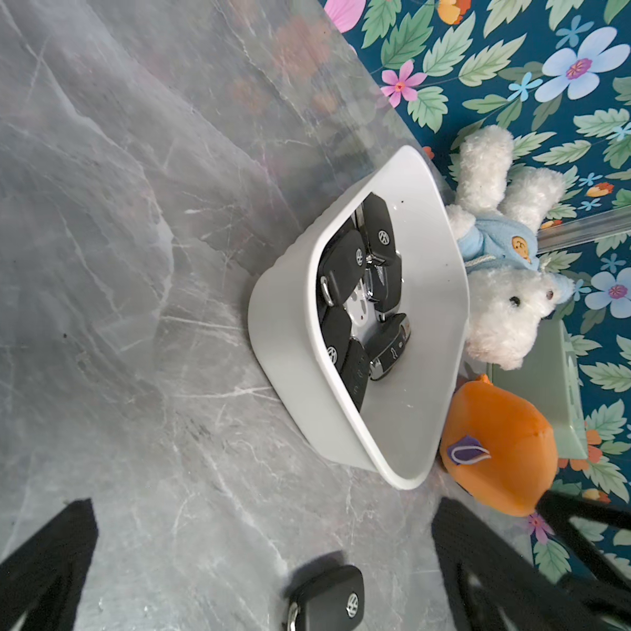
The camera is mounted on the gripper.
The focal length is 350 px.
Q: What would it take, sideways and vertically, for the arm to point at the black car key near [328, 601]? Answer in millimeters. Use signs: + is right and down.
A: (35, 155)
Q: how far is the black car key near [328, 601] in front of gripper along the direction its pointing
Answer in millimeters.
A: 57
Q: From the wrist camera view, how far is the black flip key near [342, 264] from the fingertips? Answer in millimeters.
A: 189
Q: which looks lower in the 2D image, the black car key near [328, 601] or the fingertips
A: the black car key near [328, 601]
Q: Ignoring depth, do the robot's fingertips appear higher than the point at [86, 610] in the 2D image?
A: yes
